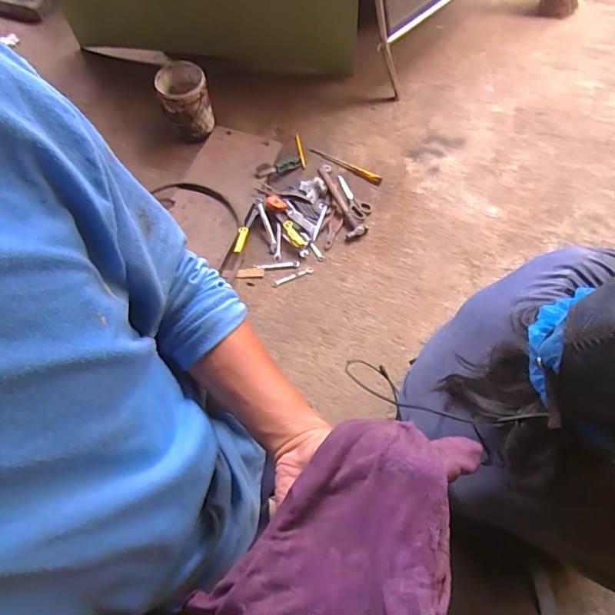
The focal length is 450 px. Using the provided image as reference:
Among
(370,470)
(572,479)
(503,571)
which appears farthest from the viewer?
(503,571)

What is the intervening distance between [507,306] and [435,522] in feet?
1.206

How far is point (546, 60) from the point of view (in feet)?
6.612

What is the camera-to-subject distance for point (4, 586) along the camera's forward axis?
231 mm

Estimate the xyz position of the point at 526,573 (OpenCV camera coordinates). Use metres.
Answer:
(0.563, 0.683, 1.164)

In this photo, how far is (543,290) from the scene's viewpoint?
58.4 cm

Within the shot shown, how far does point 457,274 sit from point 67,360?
4.864 ft

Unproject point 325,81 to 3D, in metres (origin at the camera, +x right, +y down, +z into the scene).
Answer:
(0.084, -1.049, 2.110)

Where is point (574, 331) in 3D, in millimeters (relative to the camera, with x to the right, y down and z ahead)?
(241, 22, 409)

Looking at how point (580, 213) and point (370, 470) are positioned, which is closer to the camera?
point (370, 470)

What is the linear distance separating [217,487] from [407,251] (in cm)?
129.8

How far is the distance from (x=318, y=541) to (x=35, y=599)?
0.550 ft

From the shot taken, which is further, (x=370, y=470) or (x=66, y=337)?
(x=370, y=470)

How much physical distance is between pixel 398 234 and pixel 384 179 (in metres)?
0.265

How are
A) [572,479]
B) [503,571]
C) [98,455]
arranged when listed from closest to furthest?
[98,455] → [572,479] → [503,571]

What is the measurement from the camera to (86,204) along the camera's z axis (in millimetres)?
245

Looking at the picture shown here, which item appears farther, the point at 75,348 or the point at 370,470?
the point at 370,470

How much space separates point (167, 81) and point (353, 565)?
1.931 meters

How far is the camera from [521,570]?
1173 millimetres

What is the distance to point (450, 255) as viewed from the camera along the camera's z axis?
1601 millimetres

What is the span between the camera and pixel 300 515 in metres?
0.310

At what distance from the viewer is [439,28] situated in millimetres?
2173

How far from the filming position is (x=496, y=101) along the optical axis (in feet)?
6.289
